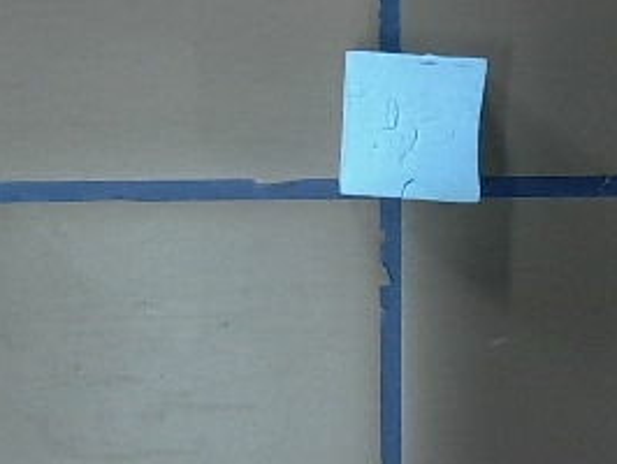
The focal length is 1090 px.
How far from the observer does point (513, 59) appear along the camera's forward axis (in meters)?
0.492

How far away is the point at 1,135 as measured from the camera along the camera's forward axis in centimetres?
51.5

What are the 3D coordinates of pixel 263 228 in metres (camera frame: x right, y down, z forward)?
(-0.021, -0.002, 0.513)

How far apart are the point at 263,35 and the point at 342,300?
0.424ft

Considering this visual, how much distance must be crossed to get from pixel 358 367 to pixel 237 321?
0.062 meters

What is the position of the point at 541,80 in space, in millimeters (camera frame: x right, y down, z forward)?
(107, -70, 493)

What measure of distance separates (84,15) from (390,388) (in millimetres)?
226

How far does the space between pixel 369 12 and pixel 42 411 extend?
0.810ft

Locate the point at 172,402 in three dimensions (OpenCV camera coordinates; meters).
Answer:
(-0.065, 0.082, 0.527)

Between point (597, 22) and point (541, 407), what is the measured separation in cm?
18.2

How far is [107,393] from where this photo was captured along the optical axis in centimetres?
52.9

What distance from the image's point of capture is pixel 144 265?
0.519m

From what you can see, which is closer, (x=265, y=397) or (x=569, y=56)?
(x=569, y=56)

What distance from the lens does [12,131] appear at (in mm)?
514

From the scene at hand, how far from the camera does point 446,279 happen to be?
0.510 metres

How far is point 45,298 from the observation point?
1.720ft

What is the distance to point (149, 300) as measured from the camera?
0.521 meters

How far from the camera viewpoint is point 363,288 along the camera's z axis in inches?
20.21

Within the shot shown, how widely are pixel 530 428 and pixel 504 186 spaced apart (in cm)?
11.7
